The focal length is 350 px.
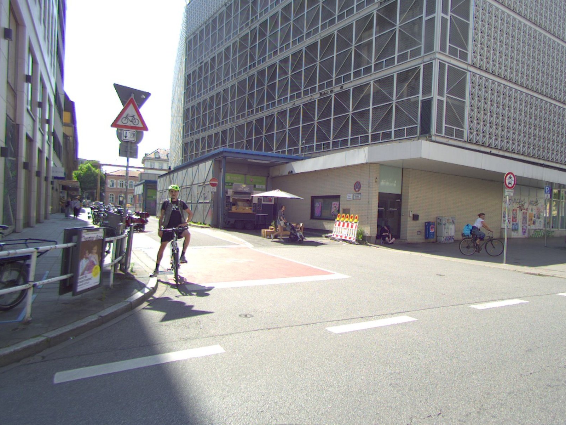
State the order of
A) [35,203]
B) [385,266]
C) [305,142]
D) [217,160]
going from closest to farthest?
1. [385,266]
2. [35,203]
3. [217,160]
4. [305,142]

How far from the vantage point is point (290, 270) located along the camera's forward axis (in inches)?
351

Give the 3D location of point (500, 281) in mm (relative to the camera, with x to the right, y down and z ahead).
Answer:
(5408, 1632, 8567)

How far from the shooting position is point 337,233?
1899 cm

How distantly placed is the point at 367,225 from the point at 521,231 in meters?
14.8

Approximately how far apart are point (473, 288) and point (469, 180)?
16.5m

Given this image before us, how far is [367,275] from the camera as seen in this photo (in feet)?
27.8

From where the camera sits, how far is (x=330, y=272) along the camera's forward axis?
8.79 m

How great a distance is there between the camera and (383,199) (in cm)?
1870

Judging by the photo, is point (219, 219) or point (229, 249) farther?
point (219, 219)

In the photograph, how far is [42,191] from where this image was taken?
79.0ft

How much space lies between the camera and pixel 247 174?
26051 mm

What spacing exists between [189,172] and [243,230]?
439 inches

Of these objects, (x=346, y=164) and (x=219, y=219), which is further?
(x=219, y=219)

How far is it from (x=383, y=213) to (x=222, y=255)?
10.5 meters

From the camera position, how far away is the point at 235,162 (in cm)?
2554

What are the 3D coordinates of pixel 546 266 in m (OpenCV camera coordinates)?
(8.53, 1.69, 11.14)

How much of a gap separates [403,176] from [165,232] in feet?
48.3

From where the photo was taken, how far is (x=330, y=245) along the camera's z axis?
15.2m

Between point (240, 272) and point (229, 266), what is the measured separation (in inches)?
38.6

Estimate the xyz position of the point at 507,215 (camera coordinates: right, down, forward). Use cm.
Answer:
(1551, 22, 2385)

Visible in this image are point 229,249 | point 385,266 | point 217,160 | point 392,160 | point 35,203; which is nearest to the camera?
point 385,266

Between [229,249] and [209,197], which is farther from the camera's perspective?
[209,197]
